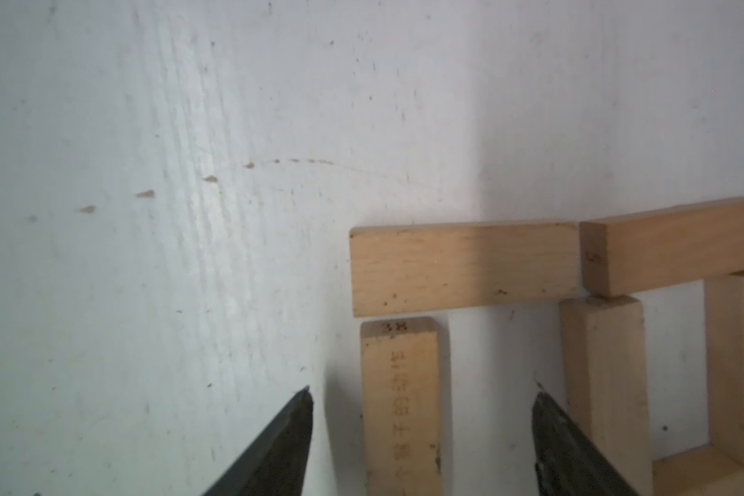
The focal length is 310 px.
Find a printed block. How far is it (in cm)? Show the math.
Location: (400, 415)
Edge pixels: (363, 419), (441, 417)
Size in the image = sqrt((441 - 363)^2 + (419 - 417)^2) = 78 px
Real size: about 2.5 cm
Depth = focal length * real size / size in the image = 310 * 2.5 / 78 = 9.9 cm
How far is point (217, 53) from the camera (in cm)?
9.7
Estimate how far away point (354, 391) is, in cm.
11.2
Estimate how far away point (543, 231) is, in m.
0.105
